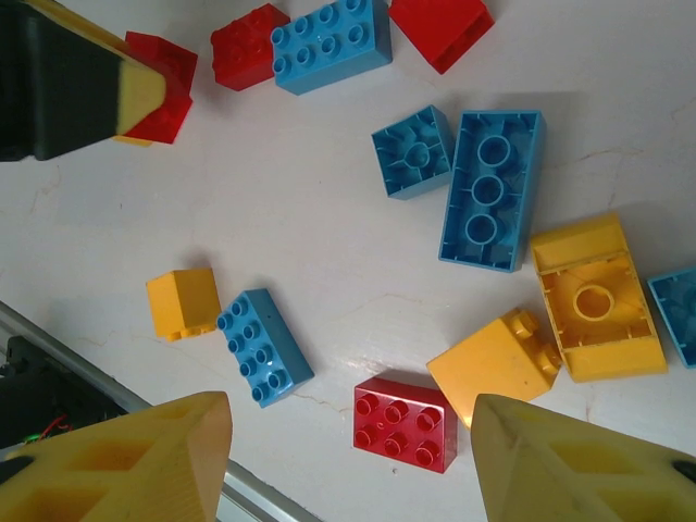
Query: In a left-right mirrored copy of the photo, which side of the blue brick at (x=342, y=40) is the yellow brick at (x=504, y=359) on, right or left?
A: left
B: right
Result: A
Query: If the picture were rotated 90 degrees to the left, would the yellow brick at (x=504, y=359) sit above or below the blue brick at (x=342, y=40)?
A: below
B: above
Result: B
